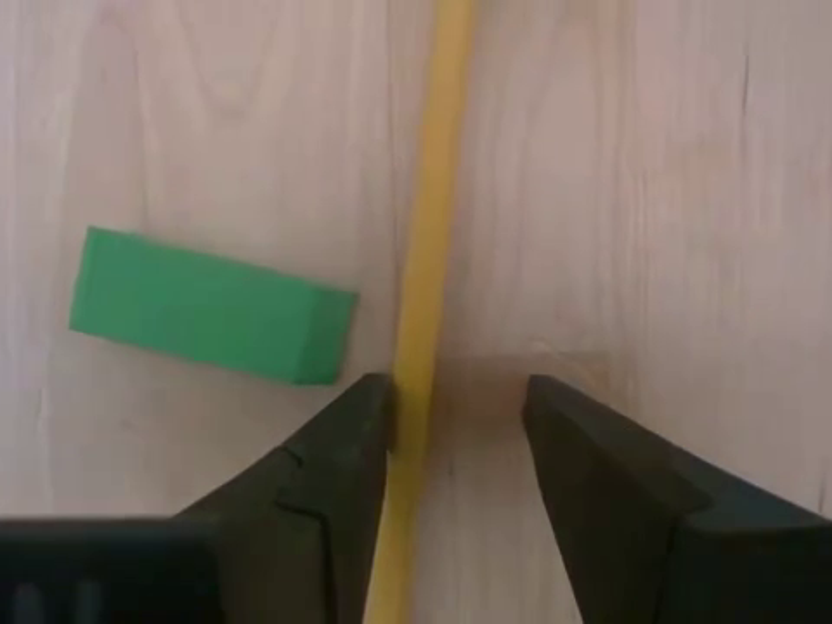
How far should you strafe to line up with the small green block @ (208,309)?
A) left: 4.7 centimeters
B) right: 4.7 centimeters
A) left: 4.7 centimeters

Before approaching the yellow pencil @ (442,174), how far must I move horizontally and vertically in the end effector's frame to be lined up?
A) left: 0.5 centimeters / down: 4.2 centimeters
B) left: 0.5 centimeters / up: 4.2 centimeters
B) left: 0.5 centimeters / up: 4.2 centimeters

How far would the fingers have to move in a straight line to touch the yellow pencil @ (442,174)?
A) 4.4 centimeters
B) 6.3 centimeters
A) 4.4 centimeters

